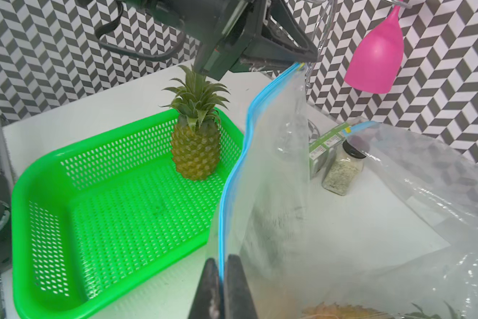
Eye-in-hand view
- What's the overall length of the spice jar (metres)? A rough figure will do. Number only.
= 0.09
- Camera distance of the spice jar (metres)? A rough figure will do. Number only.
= 0.44
